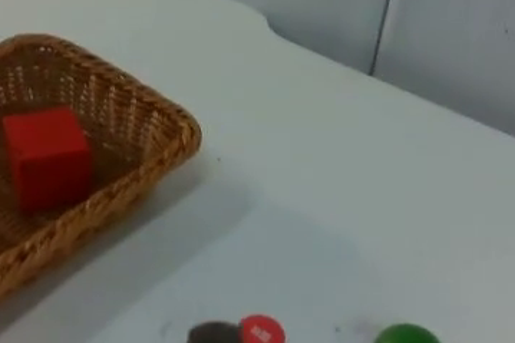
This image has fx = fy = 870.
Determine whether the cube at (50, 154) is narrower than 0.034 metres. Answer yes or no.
No.
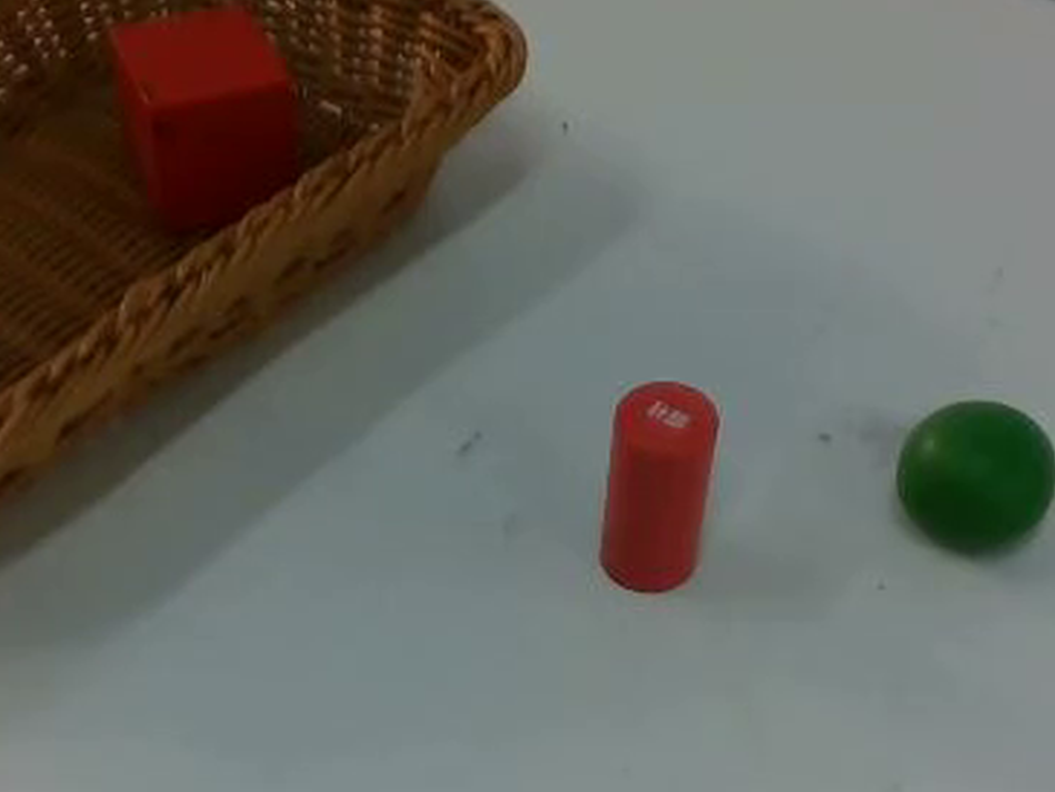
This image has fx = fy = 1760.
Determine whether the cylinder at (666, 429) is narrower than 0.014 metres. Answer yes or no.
No.
